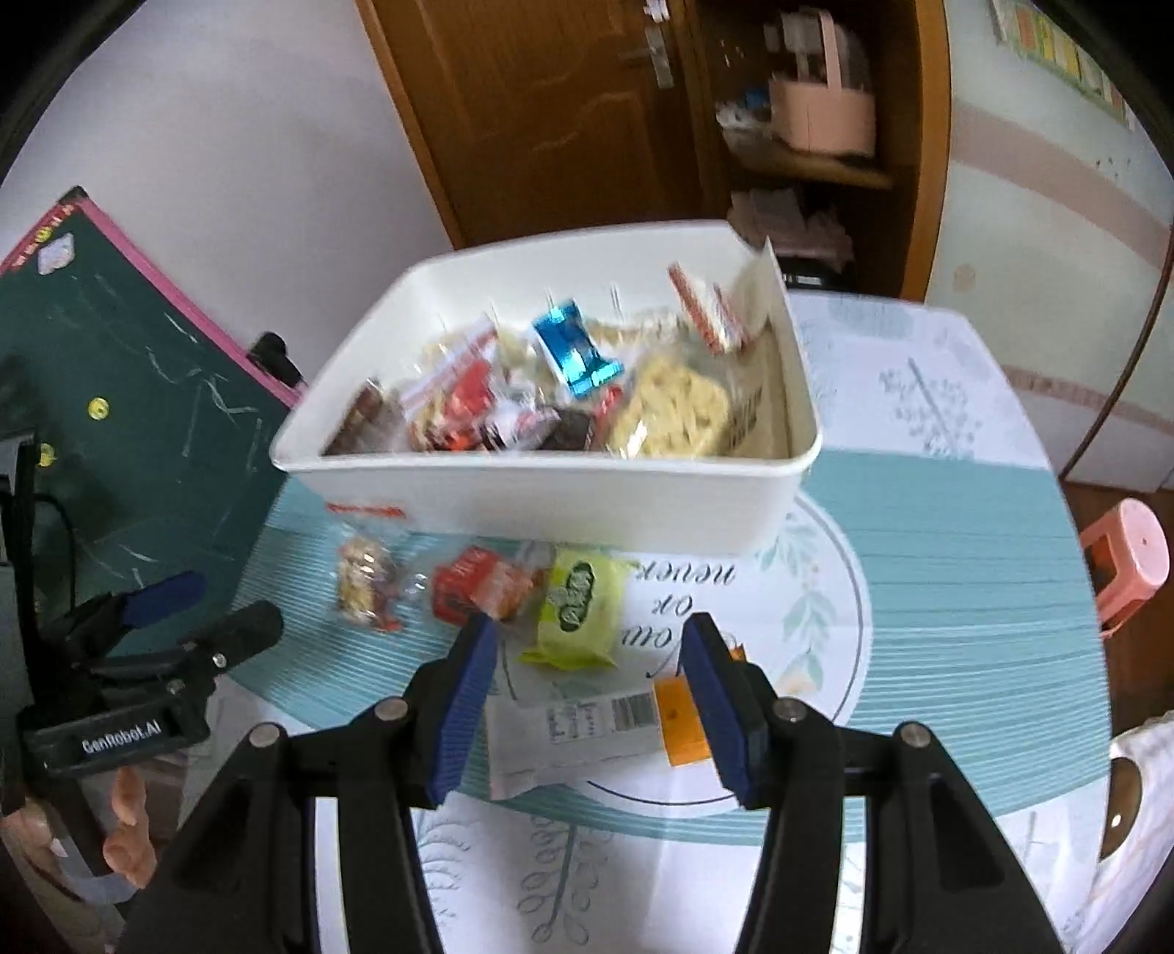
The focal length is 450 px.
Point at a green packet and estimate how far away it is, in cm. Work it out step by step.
Position in the image: (585, 594)
Edges: (565, 669), (591, 551)
Span in pixels = sqrt((591 - 565)^2 + (669 - 551)^2) = 121 px
Physical span ≈ 6.2 cm
Depth = focal length * physical span / span in pixels = 450 * 6.2 / 121 = 23.1 cm
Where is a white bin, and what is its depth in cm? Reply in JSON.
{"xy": [723, 505], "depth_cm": 18.5}
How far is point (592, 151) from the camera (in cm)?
101.2
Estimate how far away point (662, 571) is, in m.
0.237
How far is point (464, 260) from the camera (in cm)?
34.8
